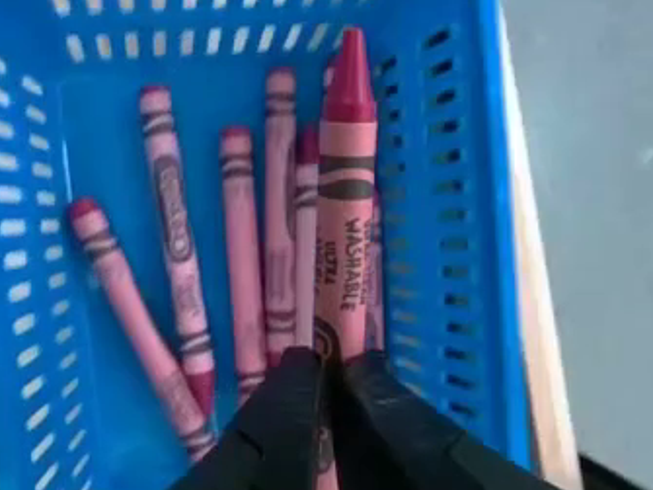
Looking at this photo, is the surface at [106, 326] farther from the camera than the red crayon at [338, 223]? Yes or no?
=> yes
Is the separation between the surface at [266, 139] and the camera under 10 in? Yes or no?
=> yes
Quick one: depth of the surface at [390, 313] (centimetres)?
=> 19 cm
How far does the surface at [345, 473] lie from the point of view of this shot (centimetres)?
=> 9 cm
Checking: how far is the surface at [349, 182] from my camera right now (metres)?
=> 0.09 m
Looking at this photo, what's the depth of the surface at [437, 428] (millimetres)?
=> 77 mm
